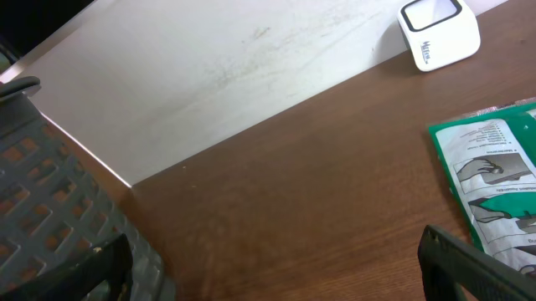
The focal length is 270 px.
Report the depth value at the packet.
264mm.
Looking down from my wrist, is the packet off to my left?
No.
